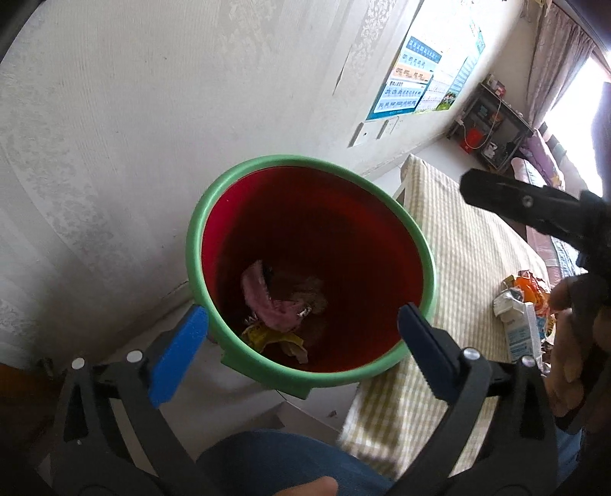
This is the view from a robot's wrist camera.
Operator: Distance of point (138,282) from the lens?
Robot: 38.2 cm
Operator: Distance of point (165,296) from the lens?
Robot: 49.6 cm
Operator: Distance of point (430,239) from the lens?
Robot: 29.3 cm
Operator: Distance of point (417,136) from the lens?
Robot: 111.4 cm
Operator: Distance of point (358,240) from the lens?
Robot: 32.7 cm
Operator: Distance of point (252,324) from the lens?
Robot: 33.7 cm
